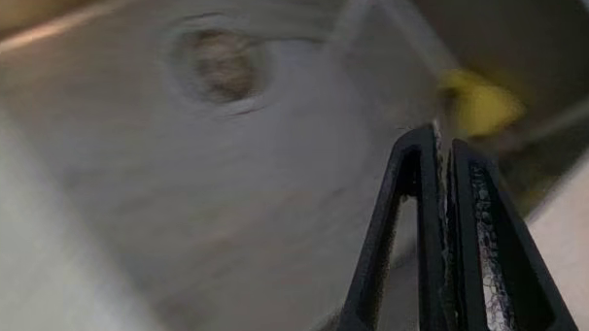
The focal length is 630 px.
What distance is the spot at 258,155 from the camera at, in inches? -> 25.6 inches
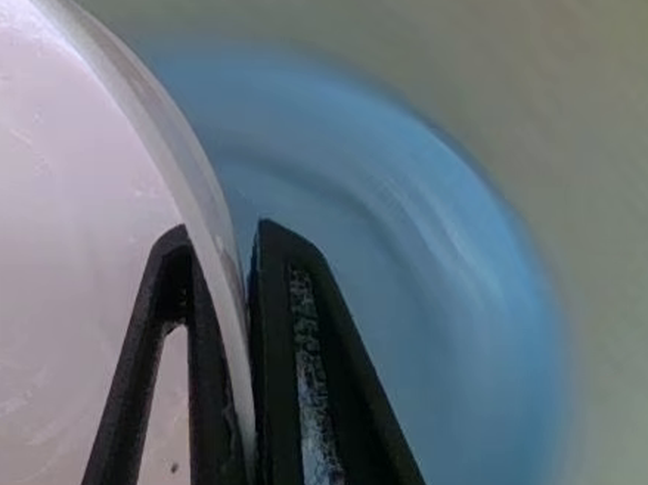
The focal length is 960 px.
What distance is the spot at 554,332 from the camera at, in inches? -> 11.0 inches
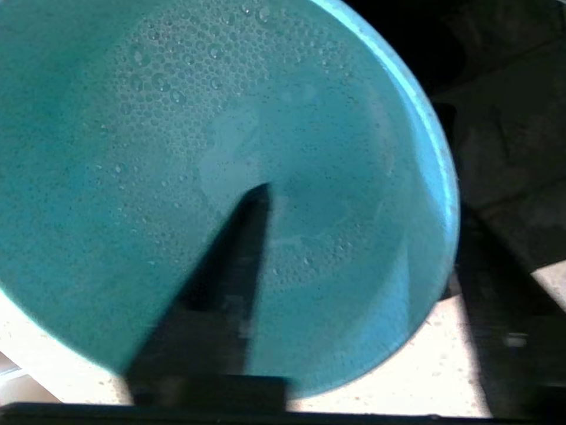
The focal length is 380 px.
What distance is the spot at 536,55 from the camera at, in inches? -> 4.4 inches
